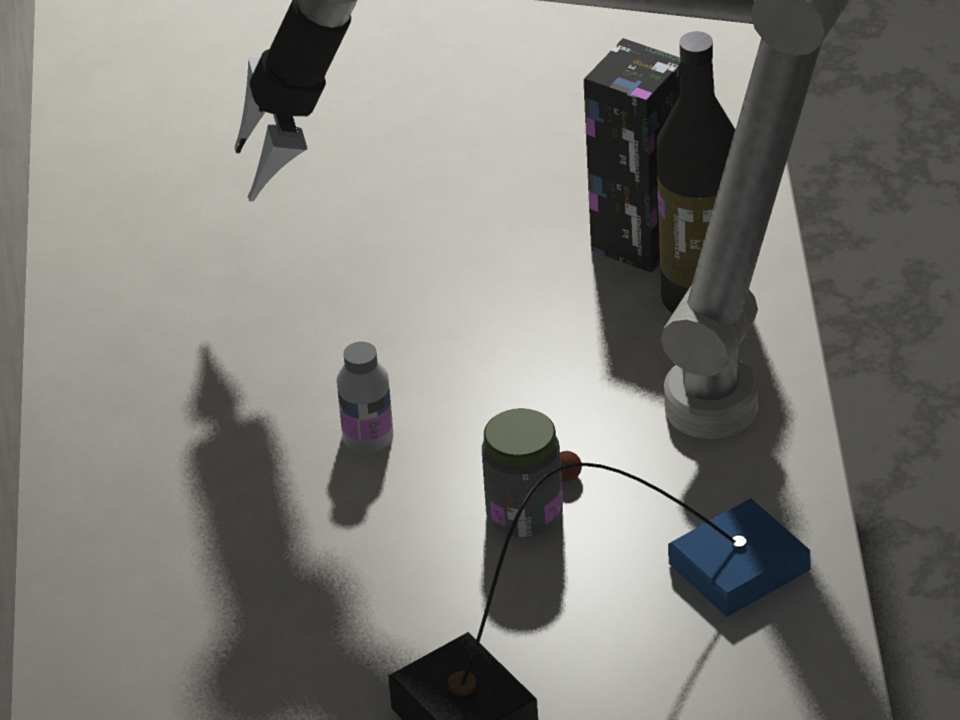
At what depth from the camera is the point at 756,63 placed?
3378 mm

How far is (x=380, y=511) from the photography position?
142.23 inches

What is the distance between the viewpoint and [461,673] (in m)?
3.39

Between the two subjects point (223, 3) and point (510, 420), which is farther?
point (223, 3)

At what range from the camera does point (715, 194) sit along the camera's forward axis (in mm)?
3681

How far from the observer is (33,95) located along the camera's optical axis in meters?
4.09

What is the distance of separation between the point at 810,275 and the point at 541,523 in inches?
55.02

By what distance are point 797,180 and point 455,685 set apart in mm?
1774

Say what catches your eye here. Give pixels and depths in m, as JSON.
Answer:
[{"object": "box", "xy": [627, 149], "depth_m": 3.749}]

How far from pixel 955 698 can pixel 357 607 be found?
105.6 centimetres

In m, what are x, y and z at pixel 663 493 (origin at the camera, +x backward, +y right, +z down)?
(-3.453, 0.157, 0.114)

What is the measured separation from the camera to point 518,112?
402.9 centimetres

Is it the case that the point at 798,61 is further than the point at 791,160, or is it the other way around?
the point at 791,160

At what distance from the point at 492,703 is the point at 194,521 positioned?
390mm

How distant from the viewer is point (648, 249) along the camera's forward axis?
381.7 cm

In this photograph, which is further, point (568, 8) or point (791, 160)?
point (791, 160)

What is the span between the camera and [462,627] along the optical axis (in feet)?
11.48

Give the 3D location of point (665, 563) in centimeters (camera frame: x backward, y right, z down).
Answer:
(-354.5, 16.3, 17.9)
